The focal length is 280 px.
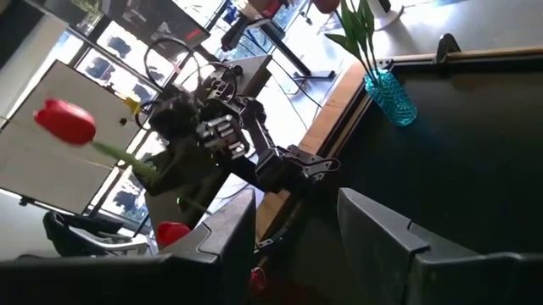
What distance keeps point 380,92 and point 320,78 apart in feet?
7.273

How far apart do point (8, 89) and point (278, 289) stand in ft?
10.565

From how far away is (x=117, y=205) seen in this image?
2.851 metres

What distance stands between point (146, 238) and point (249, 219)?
2775 millimetres

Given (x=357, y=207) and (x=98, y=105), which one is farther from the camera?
(x=98, y=105)

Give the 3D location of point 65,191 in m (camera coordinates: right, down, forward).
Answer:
(-1.980, 0.367, 2.555)

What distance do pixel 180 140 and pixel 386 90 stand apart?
382 millimetres

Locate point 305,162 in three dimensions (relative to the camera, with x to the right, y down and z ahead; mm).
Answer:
(69, 23, 680)

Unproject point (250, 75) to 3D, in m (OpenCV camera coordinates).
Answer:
(-0.091, -0.267, 0.955)

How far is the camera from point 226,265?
0.198 feet

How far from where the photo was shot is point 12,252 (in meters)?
2.579

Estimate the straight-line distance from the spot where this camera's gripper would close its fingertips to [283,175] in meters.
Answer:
0.473

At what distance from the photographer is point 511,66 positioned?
1.540ft

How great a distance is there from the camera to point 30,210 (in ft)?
8.318

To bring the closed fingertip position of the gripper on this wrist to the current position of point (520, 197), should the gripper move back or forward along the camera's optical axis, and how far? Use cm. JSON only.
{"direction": "forward", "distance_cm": 26.1}

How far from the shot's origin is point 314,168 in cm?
64.7

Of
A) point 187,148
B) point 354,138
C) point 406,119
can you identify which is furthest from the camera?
point 354,138

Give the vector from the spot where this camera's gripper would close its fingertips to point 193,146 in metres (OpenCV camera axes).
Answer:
(-0.123, -0.026, 0.263)

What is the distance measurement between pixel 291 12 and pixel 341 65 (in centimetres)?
154.0

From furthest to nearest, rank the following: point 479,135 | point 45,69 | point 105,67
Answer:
point 105,67 > point 45,69 > point 479,135

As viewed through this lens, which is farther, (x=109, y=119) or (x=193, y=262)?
(x=109, y=119)

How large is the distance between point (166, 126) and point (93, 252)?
7.275 ft

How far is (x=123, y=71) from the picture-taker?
2.995 m

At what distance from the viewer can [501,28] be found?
5.043 feet

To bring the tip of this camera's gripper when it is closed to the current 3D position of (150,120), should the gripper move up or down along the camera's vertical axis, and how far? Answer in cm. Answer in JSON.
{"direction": "up", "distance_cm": 6.4}

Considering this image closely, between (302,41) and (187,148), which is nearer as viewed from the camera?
(187,148)

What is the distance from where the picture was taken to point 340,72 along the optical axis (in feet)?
8.013
